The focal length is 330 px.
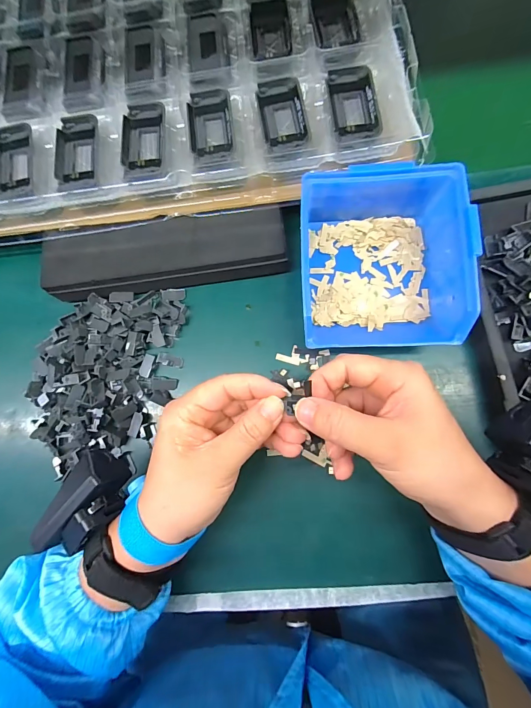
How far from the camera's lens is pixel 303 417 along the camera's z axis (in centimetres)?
19.0

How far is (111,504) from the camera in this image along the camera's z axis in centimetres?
22.6

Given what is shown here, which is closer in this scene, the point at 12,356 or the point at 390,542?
the point at 390,542

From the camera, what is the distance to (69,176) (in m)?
0.28

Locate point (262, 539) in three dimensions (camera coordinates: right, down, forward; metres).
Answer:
(-0.002, 0.160, 0.283)

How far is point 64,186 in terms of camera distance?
0.923 feet

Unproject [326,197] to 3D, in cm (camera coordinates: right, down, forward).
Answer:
(5.1, -13.3, 28.0)

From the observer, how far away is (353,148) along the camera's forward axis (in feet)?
0.86

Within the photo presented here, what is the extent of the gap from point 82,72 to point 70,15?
0.07 m

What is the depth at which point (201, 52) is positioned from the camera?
0.964 ft

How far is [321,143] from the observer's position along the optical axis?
0.27 m

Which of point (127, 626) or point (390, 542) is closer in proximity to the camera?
point (127, 626)

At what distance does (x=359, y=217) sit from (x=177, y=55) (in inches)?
8.57

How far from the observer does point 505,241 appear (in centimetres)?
27.5

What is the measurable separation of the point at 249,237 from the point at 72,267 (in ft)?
0.52

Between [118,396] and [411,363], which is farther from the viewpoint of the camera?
[118,396]

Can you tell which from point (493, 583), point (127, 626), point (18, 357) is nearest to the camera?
point (493, 583)

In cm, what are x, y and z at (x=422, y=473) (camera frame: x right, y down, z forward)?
(8.3, 6.3, 17.3)

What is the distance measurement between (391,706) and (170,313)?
1.032ft

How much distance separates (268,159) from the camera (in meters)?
0.27

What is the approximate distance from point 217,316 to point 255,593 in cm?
24.0

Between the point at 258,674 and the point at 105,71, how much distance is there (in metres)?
0.50

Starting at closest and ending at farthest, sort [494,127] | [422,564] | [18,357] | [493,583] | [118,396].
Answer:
[493,583] < [422,564] < [118,396] < [18,357] < [494,127]
